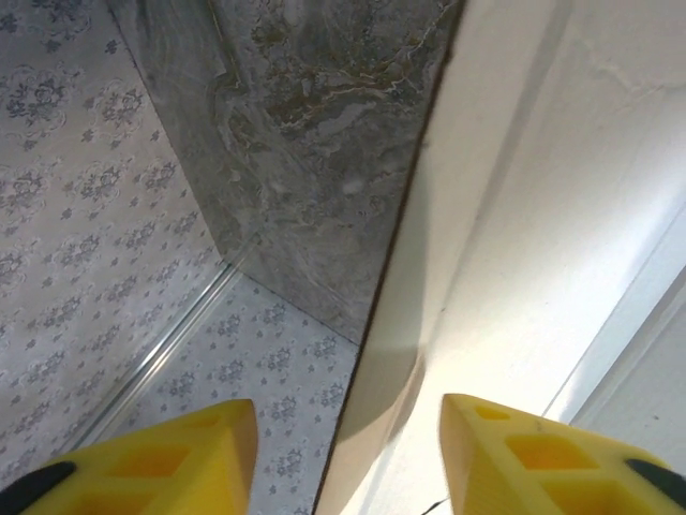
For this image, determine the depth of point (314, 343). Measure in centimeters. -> 78.4 cm
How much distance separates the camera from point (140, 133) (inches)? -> 18.4 in
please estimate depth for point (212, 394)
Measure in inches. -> 29.1 in
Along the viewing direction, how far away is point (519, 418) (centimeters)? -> 7.6 cm
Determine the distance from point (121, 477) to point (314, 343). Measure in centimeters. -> 73.4 cm
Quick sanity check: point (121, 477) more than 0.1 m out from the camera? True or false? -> false
